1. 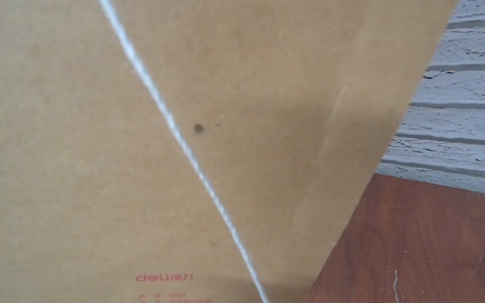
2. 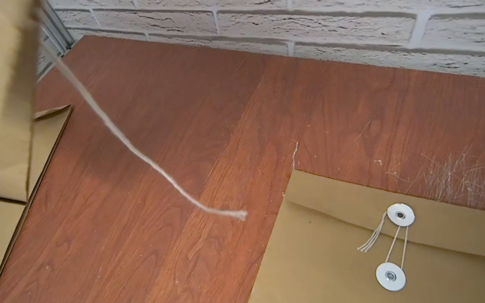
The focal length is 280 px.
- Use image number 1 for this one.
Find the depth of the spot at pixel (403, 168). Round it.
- About 0.44 meters
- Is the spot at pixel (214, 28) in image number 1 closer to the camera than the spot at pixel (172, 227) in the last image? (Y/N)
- Y
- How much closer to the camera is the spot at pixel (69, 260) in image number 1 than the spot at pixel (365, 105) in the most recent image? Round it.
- 0.29 meters
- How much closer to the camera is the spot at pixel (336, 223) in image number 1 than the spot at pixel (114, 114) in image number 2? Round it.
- 0.37 meters
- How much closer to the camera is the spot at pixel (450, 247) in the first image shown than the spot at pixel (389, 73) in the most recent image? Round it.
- 0.06 meters
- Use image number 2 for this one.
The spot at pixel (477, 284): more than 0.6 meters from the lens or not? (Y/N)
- N
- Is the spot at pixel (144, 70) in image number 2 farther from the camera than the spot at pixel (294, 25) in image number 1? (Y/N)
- Y
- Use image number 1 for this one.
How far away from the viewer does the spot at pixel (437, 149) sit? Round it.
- About 0.40 meters
